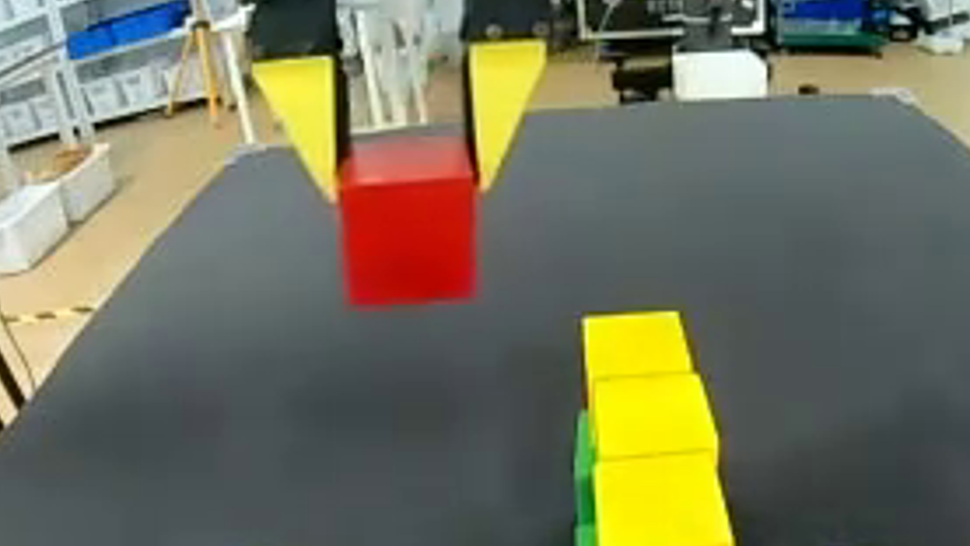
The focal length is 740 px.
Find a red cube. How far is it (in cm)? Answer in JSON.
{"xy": [400, 183], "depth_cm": 16.0}
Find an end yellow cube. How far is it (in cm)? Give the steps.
Position in the image: (642, 341)
Opposite edges: (587, 357), (682, 334)
Size in pixels = √((682 - 587)² + (357 - 334)²) = 98 px
Physical size ≈ 3.0 cm
Distance = focal length × physical size / size in pixels = 740 × 3.0 / 98 = 22.7 cm
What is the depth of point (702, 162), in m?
0.556
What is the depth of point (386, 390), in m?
0.355
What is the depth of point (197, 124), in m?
3.574
